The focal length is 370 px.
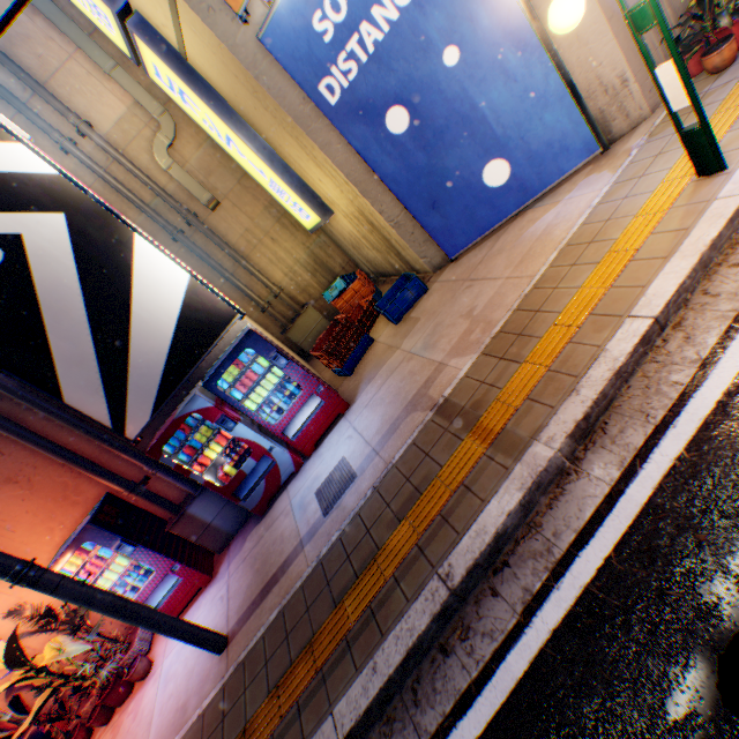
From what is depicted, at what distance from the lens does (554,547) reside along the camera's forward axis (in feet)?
8.87

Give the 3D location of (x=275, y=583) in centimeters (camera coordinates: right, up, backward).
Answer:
(-119, -272, -468)

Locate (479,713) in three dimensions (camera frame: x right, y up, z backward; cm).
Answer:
(72, -225, -242)

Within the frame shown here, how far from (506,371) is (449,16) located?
448 centimetres

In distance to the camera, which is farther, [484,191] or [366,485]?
[484,191]

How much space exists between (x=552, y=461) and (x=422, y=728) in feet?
7.00

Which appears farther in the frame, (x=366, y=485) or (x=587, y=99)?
(x=587, y=99)

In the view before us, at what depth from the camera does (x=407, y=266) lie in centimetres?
788

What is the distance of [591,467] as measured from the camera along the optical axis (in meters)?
2.87

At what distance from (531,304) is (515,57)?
3.25 metres

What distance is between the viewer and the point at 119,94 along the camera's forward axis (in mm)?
7906

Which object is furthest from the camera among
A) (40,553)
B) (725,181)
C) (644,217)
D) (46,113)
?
(46,113)

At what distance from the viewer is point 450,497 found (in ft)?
11.3

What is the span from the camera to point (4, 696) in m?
6.13

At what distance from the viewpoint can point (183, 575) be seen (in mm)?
5852

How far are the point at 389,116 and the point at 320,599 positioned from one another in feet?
21.0

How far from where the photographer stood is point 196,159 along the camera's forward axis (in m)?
8.60

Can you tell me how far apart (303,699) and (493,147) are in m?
7.00

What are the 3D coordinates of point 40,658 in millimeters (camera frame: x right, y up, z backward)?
(-4893, -4309, -5504)

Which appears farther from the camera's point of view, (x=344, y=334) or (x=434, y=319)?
(x=344, y=334)

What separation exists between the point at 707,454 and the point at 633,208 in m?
2.99

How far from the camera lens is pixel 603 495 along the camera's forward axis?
8.80 feet

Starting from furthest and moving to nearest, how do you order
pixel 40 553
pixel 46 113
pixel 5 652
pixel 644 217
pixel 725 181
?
pixel 46 113, pixel 40 553, pixel 5 652, pixel 644 217, pixel 725 181
